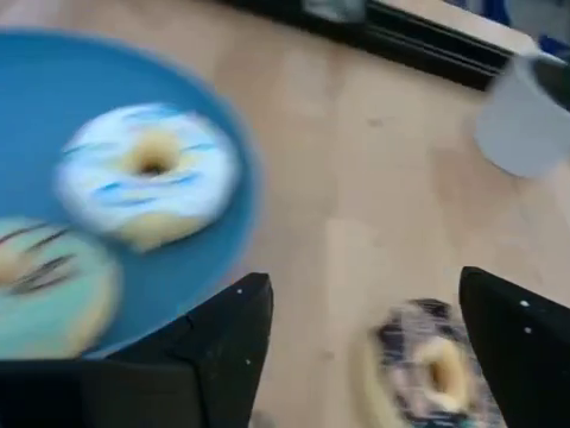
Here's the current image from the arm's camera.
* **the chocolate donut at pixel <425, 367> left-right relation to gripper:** Right.
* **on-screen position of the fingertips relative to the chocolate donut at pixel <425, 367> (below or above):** Above.
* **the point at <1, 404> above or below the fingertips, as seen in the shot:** Below.
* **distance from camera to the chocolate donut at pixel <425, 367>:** 7 inches.
